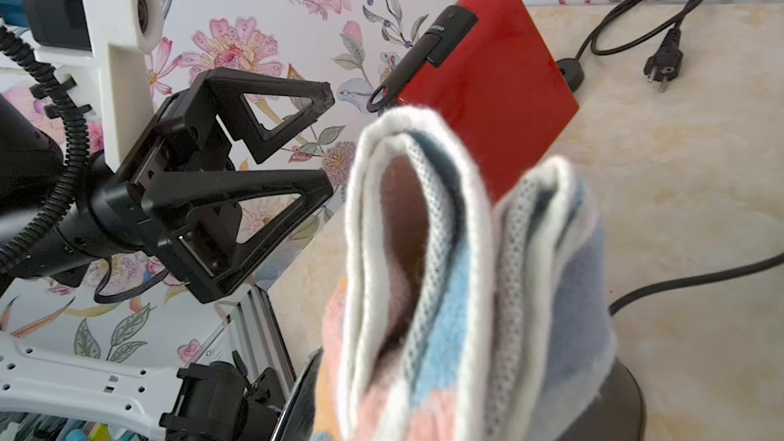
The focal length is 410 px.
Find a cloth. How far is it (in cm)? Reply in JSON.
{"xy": [469, 339], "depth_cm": 6.5}
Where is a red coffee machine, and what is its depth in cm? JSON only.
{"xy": [477, 69], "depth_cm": 47.0}
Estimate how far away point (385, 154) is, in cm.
7.6
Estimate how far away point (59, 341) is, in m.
0.696
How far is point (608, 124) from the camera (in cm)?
50.6
